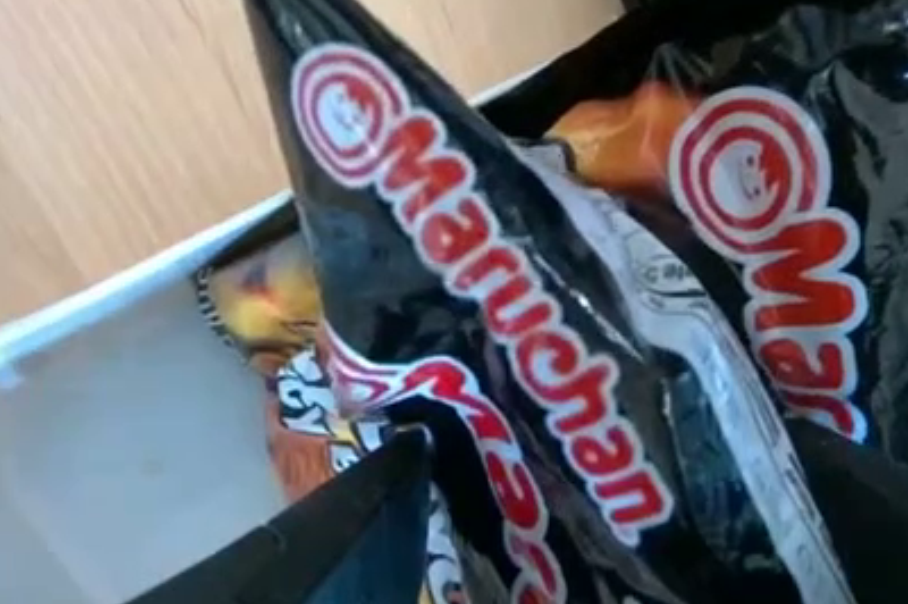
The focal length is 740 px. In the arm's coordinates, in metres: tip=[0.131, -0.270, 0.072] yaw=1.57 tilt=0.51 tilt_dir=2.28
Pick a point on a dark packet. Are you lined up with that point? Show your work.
Dark packet: pixel (618, 473)
Going straight down, the gripper lands at: (592, 468)
Offset right in the image ≈ -0.010 m (measured in the arm's xy plane; from this camera angle, the point appears right of the landing spot)
Offset up in the image ≈ 0.005 m
Image right, in the arm's axes = (cos(yaw), sin(yaw)) = (cos(1.57), sin(1.57)) = (0.001, 1.000)
Image up, in the arm's axes = (-sin(yaw), cos(yaw)) = (-1.000, 0.001)
Move = offset right × image right + offset up × image up = -0.010 × (0.001, 1.000) + 0.005 × (-1.000, 0.001) = (-0.005, -0.010) m
Goal = tip + move = (0.131, -0.270) + (-0.005, -0.010) = (0.126, -0.280) m
Length of the move = √((-0.005)² + (-0.010)²) = 0.011 m
Lined up (within 0.02 m)? 0.011 < 0.02, so yes
